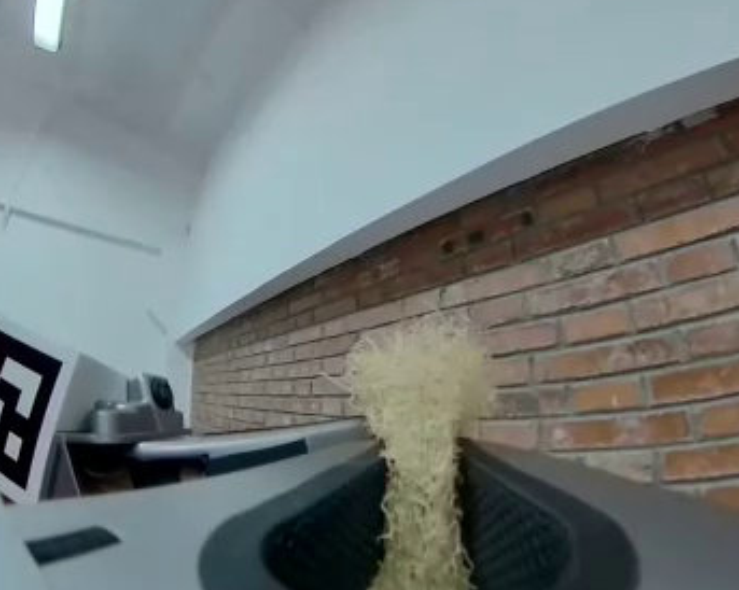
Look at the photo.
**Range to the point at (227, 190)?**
around 1.91 metres

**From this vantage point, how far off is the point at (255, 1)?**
around 1.52 metres

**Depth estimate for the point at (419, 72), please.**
around 0.73 metres

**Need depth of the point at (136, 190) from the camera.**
around 2.46 metres

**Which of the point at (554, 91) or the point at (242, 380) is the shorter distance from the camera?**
the point at (554, 91)

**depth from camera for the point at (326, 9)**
around 1.52 metres

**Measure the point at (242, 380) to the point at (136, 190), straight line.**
around 2.10 metres

